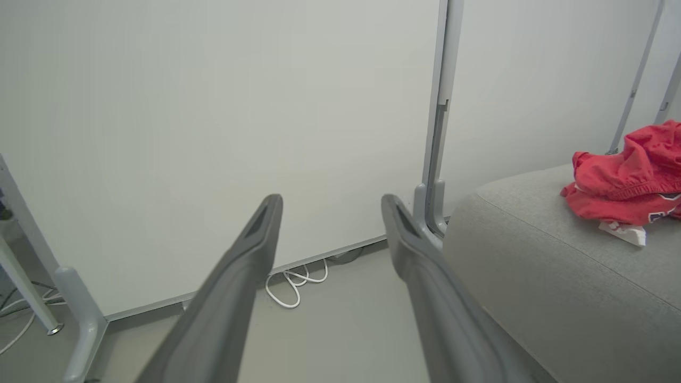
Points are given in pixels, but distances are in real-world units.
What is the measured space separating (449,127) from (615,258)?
552 millimetres

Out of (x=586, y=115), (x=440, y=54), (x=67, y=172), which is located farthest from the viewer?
(x=586, y=115)

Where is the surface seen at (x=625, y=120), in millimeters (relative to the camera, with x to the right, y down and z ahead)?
(1407, -312, 1214)

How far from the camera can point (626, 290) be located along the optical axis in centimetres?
33.1

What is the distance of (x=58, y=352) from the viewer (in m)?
0.62

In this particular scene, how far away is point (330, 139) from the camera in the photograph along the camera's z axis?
27.05 inches

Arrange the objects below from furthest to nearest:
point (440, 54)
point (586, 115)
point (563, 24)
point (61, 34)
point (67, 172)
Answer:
point (586, 115) > point (563, 24) > point (440, 54) > point (67, 172) > point (61, 34)

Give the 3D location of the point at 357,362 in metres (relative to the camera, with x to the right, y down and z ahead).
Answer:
(0.038, 0.413, 0.589)

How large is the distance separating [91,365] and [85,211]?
393mm

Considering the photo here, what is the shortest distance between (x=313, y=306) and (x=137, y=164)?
1.849 ft

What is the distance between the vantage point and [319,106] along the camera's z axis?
64.4cm

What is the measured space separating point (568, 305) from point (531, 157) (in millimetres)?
832

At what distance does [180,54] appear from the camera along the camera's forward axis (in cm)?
49.9

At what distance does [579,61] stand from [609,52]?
7.77 inches

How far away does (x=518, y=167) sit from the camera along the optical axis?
1033 mm

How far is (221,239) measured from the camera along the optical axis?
674 millimetres

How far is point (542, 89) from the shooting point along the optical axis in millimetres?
913

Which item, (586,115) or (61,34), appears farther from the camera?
(586,115)

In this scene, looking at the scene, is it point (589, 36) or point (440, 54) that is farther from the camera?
point (589, 36)

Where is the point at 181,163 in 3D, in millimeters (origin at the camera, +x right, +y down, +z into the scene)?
(-354, -45, 572)

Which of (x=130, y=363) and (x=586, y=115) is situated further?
(x=586, y=115)

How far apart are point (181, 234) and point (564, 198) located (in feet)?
2.76

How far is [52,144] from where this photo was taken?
0.47 m
